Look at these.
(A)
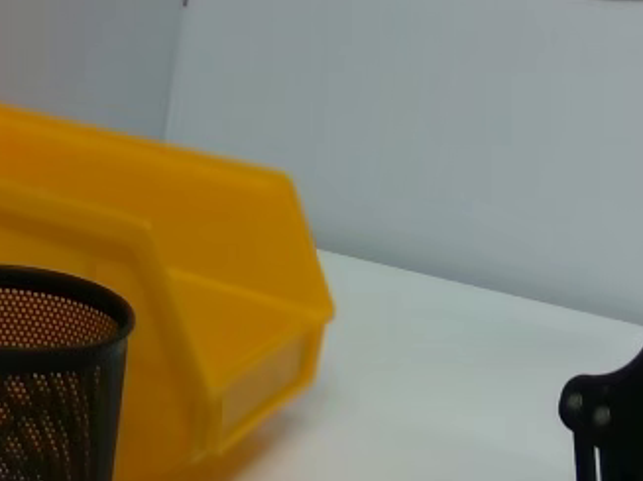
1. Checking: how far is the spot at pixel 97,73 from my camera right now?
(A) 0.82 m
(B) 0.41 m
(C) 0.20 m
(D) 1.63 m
(A)
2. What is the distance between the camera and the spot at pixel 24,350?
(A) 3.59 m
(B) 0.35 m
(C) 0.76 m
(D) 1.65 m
(B)
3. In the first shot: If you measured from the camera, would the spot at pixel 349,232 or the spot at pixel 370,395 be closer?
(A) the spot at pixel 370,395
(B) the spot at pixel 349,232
(A)
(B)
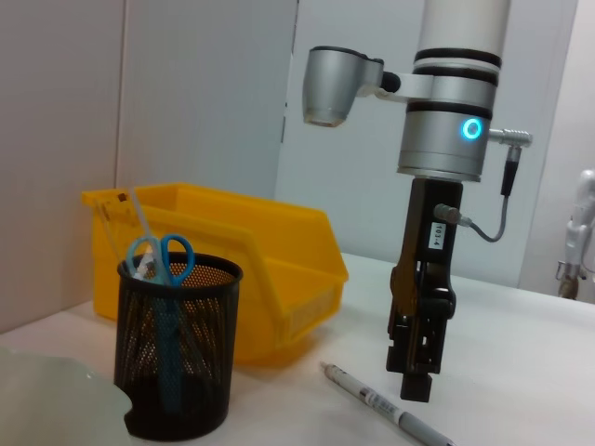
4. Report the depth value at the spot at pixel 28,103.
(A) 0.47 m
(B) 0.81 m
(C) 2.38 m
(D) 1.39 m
(A)
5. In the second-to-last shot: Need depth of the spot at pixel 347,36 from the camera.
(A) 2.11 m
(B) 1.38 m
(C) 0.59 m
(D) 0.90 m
(D)
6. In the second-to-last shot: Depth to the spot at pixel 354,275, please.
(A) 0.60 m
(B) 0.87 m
(B)
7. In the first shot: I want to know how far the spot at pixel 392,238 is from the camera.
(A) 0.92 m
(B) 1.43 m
(A)
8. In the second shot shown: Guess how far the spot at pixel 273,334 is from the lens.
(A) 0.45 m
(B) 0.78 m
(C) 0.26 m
(A)
